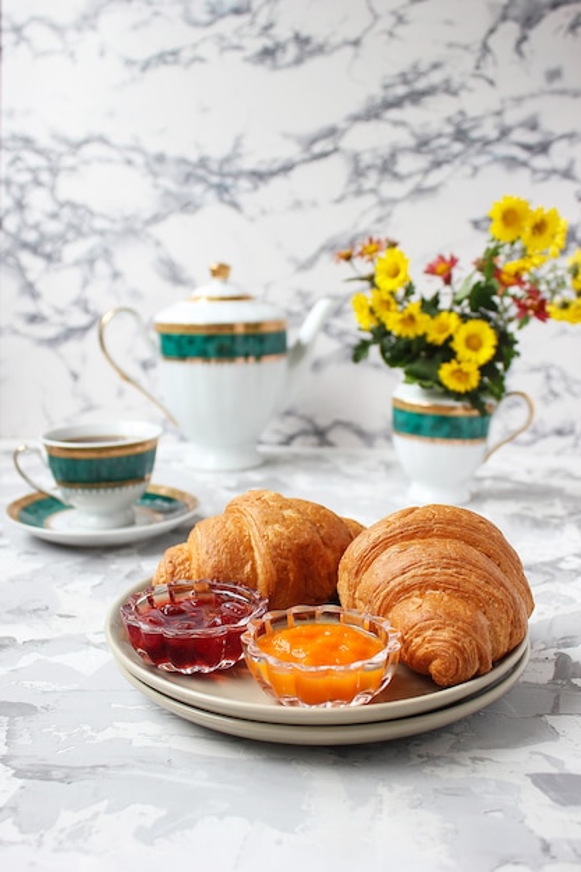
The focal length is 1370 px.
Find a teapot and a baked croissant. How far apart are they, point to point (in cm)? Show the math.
Teapot: pixel (225, 367), depth ≈ 122.7 cm
Baked croissant: pixel (265, 549), depth ≈ 80.6 cm
Difference across the image ≈ 13.6 cm
Depth difference = 122.7 - 80.6 = 42.1 cm
Total distance = sqrt(difference across the image^2 + depth difference^2) = sqrt(13.6^2 + 42.1^2) = 44.2 cm
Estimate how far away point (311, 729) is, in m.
0.68
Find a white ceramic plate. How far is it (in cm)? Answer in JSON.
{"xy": [265, 711], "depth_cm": 67.9}
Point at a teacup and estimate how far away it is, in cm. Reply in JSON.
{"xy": [96, 468], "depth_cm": 100.6}
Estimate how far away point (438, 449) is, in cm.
111.3
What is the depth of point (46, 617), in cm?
86.1
